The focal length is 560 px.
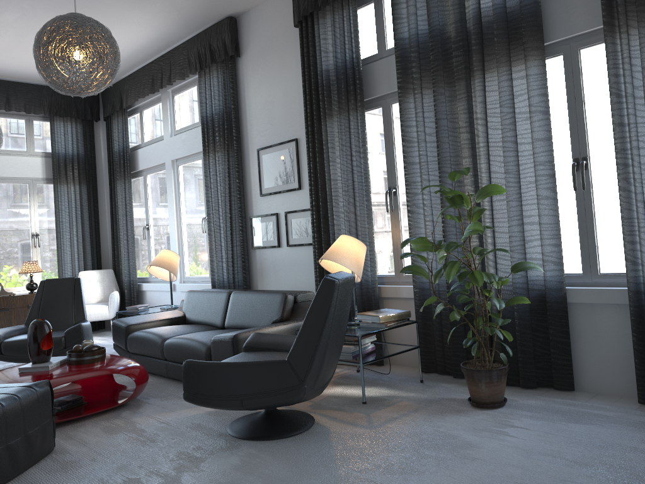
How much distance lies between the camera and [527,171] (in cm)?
344

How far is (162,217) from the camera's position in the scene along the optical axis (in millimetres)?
6992

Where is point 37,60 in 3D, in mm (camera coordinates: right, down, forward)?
(-1725, -960, 3377)

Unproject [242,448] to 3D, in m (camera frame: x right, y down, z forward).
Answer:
(-0.39, 1.12, 2.73)

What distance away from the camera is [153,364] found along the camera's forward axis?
14.4 feet

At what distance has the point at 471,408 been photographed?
10.2 feet

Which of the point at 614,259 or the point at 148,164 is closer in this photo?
the point at 614,259

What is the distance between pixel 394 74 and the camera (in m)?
4.23

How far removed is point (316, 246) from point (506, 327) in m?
1.76

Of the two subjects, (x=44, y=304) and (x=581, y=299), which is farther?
(x=44, y=304)

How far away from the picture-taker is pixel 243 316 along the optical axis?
14.6 feet

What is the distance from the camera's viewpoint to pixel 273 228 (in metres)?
5.30

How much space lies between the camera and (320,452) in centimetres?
261

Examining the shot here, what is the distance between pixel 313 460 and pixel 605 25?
271cm

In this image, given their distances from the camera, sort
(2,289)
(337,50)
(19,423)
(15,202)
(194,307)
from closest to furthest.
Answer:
(19,423), (337,50), (194,307), (2,289), (15,202)

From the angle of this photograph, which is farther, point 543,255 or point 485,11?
point 485,11

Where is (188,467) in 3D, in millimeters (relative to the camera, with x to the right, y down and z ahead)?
(-611, 1125, 2537)

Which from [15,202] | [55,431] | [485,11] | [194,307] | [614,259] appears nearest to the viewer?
[55,431]

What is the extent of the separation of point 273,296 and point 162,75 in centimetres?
352

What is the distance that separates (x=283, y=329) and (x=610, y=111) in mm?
2450

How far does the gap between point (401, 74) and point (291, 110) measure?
53.2 inches

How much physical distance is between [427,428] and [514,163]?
166 centimetres

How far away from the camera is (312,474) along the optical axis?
7.77 feet
